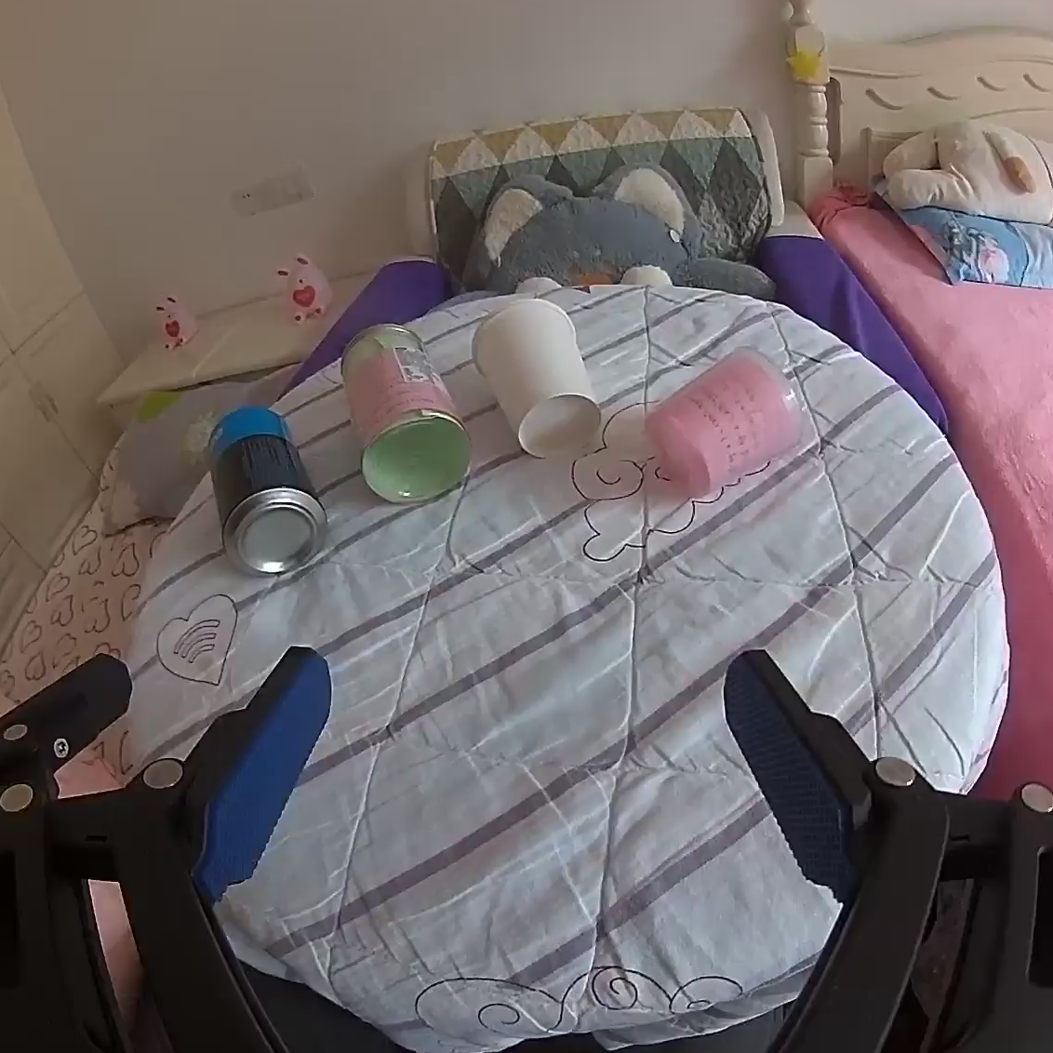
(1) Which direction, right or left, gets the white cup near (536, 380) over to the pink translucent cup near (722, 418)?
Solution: Right
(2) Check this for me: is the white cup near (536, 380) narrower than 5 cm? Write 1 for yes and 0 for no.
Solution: 0
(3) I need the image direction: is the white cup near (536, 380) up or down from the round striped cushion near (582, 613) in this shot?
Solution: Up
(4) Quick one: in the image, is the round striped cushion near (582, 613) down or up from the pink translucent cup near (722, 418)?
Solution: Down
